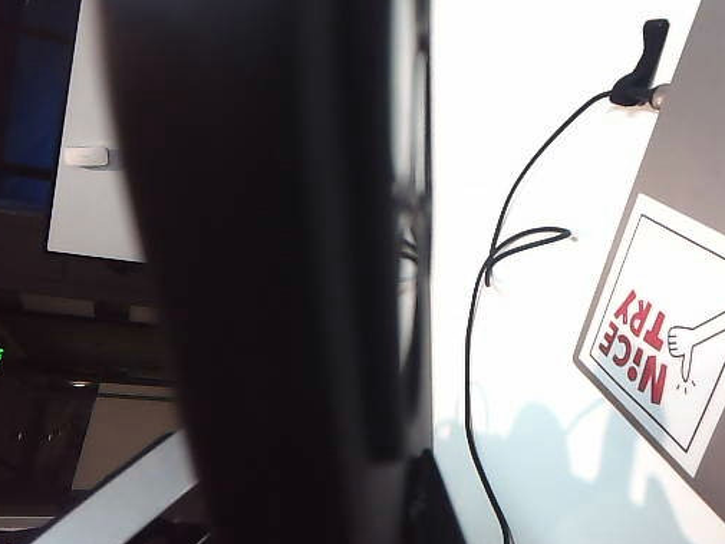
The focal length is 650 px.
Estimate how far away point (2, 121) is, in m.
2.806
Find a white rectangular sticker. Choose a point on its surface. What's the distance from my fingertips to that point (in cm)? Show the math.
Where the fingertips would meet: pixel (388, 480), depth ≈ 9.6 cm
White rectangular sticker: pixel (688, 293), depth ≈ 27.5 cm
Forward = object depth - fingertip depth = 27.5 - 9.6 = 17.9 cm
Right of the fingertips ≈ 11.0 cm
Down from the fingertips ≈ -0.9 cm
Total distance = sqrt(forward^2 + right^2 + down^2) = sqrt(17.9^2 + 11.0^2 + (-0.9)^2) = 21.0 cm
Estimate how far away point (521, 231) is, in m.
0.457
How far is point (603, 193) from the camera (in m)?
0.376
